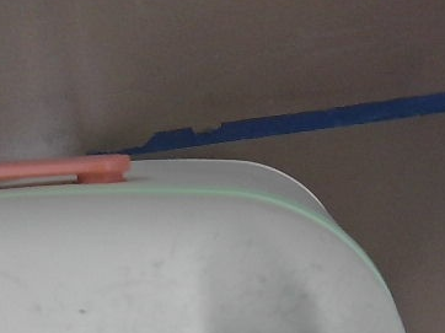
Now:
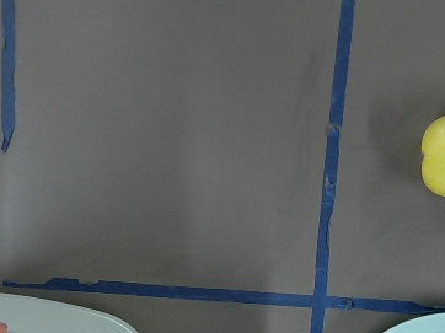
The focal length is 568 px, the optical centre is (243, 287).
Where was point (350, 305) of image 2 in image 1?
out of view
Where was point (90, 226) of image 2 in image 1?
[195, 41]
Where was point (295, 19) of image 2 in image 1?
out of view
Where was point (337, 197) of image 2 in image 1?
out of view
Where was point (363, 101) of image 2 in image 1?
out of view
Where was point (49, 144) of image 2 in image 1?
out of view
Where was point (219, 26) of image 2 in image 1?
out of view
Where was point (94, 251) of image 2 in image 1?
[206, 79]
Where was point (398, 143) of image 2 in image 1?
out of view
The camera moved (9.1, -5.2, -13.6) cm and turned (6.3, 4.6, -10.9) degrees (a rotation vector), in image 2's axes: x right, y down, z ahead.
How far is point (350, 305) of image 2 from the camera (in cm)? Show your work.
Match in image 1: out of view, so can't triangulate
Depth by eye: about 45.0 cm
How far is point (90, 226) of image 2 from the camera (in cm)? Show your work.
Match in image 1: (195, 41)
Lens distortion: small
Without the rotation = (195, 41) rotated by (-6.3, -4.6, 10.9) degrees = (192, 102)
Disparity in y = 102 - 226 = -124 px
Pixels from centre = 102 - 287 = -185 px
Depth = (focal length * move down - pixels from centre * move ahead) / disparity = (568 * (-5.2) - (-185) * (-13.6)) / (-124) = (-2953.6 - 2516) / (-124) = -5469.6 / (-124) = 44.1 cm
